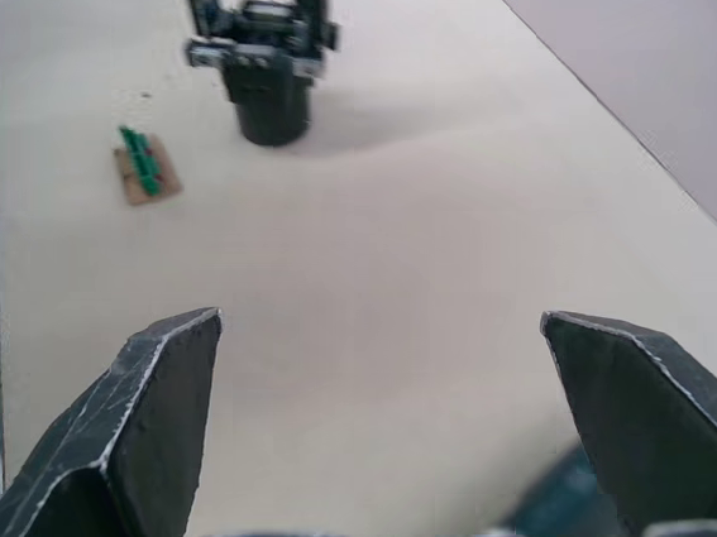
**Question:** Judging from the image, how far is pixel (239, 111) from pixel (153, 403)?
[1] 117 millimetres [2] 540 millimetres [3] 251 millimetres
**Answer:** [3] 251 millimetres

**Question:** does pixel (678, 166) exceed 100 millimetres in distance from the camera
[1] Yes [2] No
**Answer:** [1] Yes

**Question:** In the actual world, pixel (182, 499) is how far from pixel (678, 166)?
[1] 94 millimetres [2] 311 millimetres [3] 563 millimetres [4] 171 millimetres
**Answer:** [2] 311 millimetres

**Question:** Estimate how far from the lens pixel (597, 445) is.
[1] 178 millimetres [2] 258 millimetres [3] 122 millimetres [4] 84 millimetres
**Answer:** [4] 84 millimetres

